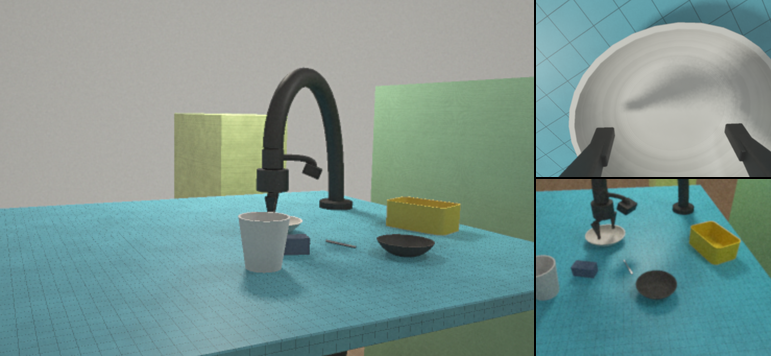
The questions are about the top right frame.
<question>Calculate the end-effector-frame translation, excluding approach, that aligns the gripper with the bowl. (Unit: centimeters) Digits only. Use signs: + is left and down.</question>
<answer>(-0.8, -0.8)</answer>
<question>If we only count the gripper's forward direction, how far is the bowl from the fingertips, in centimeters? Digits only.</question>
<answer>1.9</answer>
